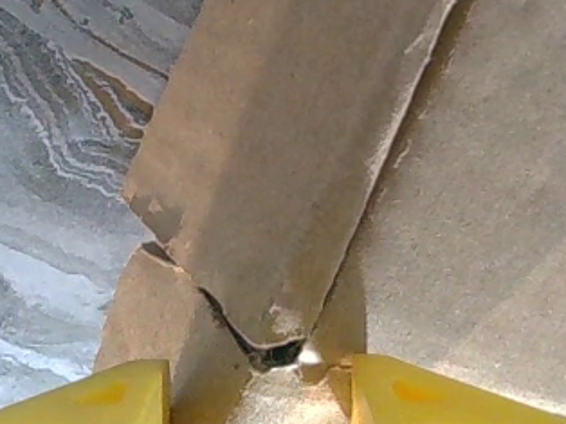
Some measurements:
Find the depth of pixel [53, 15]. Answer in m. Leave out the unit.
0.106
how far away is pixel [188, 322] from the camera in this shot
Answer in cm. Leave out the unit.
9.4
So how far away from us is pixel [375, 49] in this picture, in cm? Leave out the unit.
8.1
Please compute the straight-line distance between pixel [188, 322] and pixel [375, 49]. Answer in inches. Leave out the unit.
1.7
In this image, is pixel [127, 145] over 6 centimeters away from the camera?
Yes.
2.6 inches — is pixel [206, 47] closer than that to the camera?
No.
